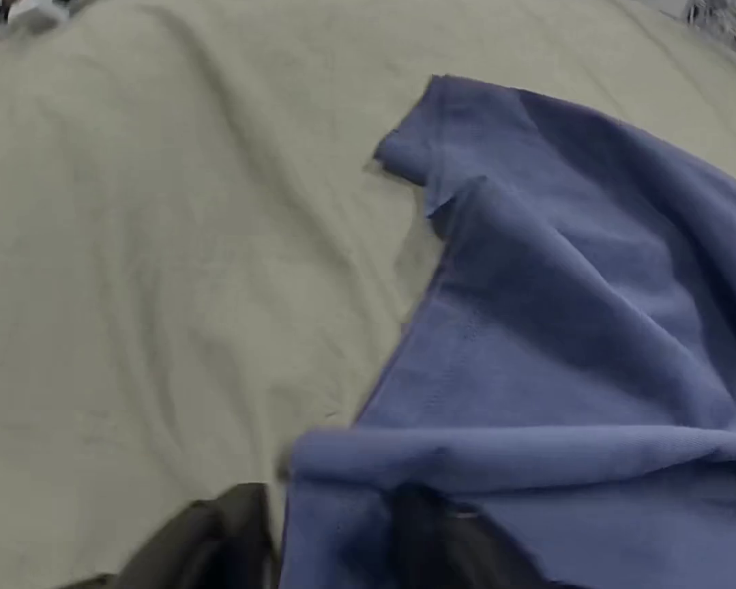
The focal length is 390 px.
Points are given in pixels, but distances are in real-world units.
The estimated distance from point column 38, row 586 to point column 395, row 417 is 13.9 centimetres.
The distance between the camera and point column 245, row 120 comes out to 18.4 centimetres.
Taking depth into account, point column 398, row 194 and point column 443, row 353 are 6.9 centimetres apart.
For point column 395, row 417 versus point column 398, row 194, closer to the camera is point column 395, row 417.
The distance of point column 245, row 120 from point column 600, row 517 is about 25.0 centimetres.
